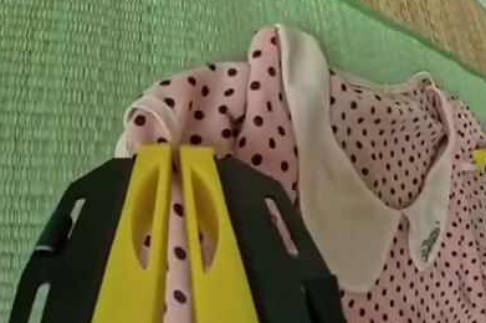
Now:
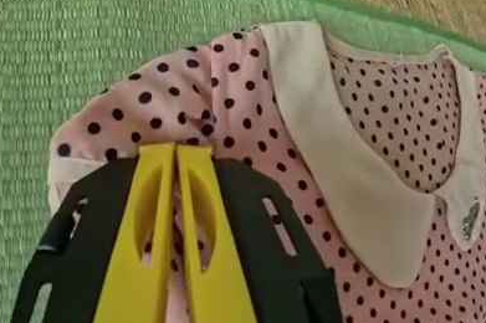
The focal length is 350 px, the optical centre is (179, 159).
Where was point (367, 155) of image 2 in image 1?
moved
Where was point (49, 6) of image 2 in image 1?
out of view
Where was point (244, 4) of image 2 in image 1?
out of view
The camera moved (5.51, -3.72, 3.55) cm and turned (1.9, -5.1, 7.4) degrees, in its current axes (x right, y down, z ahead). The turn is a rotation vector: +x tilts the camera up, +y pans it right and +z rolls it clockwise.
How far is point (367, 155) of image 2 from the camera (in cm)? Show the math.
Match in image 1: it moved, so can't triangulate
Depth by eye ≈ 22.0 cm
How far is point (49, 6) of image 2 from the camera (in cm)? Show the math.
Match in image 1: out of view, so can't triangulate
Depth by eye ≈ 19.3 cm
